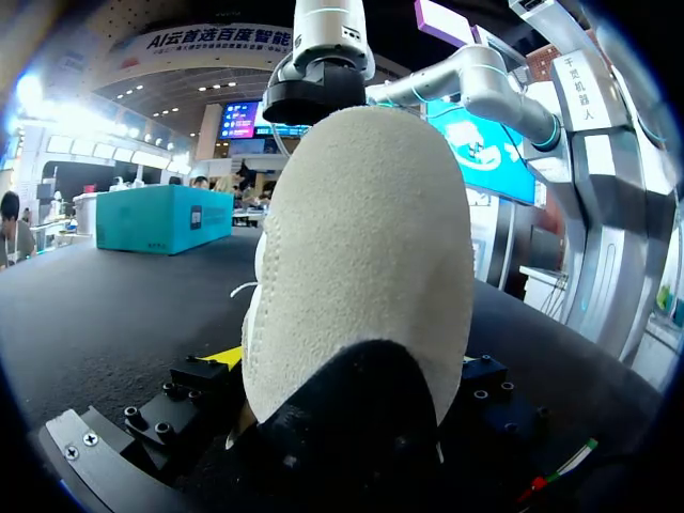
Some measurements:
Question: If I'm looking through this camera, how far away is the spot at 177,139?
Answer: 15.5 feet.

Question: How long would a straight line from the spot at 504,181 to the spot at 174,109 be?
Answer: Roughly 26.2 feet.

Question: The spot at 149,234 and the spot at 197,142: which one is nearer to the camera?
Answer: The spot at 149,234, by the look of it.

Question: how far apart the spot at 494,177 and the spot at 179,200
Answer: About 6.0 feet.

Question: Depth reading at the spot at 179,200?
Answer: I'd estimate 1.2 feet.

